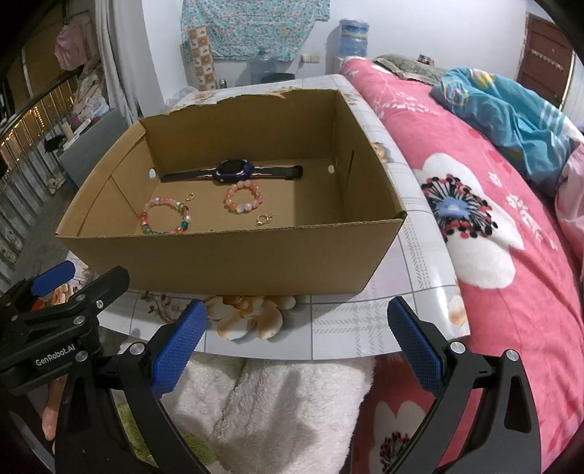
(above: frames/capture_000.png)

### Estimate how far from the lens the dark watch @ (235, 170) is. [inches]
It's about 11.6 inches away.

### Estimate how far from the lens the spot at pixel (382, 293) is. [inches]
Roughly 7.9 inches.

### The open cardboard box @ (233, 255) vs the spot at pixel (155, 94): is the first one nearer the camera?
yes

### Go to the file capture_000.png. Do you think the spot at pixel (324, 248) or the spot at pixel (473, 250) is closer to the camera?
The spot at pixel (324, 248).

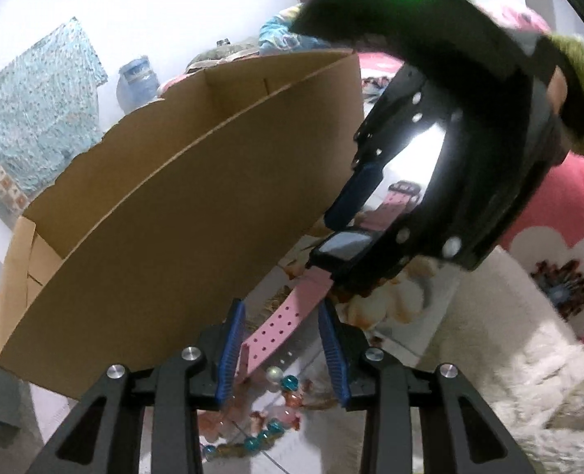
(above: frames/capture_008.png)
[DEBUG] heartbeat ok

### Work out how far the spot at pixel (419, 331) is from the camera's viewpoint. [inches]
I'd estimate 5.2 inches.

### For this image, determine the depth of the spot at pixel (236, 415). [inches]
About 4.7 inches from the camera.

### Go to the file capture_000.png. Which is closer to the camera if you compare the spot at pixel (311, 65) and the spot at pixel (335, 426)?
I'd say the spot at pixel (335, 426).

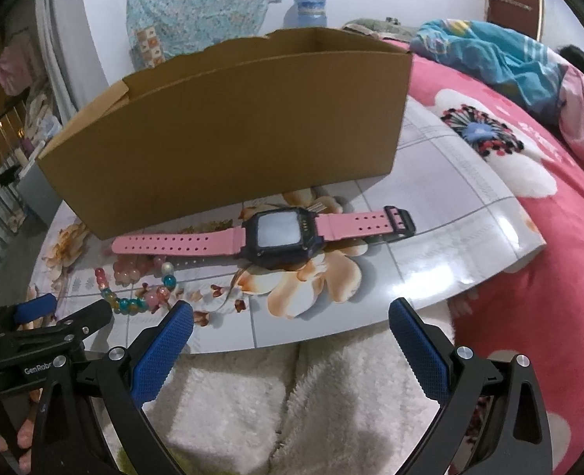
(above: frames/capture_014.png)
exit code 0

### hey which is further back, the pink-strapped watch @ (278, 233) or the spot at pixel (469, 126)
Looks like the spot at pixel (469, 126).

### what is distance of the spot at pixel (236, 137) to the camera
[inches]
It's roughly 6.3 inches from the lens.

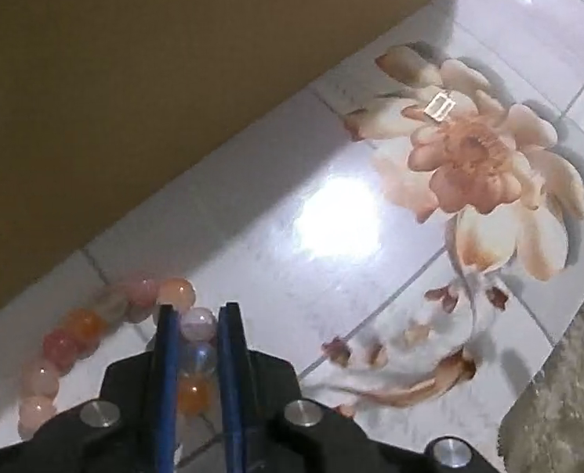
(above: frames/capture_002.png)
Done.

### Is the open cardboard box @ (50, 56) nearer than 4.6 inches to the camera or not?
yes

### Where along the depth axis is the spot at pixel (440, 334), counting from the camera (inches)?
Looks like 5.5 inches.

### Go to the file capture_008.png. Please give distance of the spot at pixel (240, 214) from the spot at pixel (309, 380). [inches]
Approximately 4.1 inches.

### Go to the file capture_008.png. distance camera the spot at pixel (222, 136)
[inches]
It's 4.1 inches away.

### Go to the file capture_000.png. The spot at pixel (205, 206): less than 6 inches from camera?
no

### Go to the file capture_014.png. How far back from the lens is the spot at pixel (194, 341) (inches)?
5.8 inches from the camera.

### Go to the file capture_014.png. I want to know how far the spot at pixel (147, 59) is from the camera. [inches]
Estimated at 51.4 inches.

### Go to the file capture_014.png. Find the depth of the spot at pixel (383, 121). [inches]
6.8 inches from the camera.

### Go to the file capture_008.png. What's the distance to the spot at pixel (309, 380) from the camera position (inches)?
It's roughly 5.0 inches from the lens.

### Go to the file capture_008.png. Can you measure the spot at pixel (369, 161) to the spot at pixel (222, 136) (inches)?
The distance is about 3.2 inches.

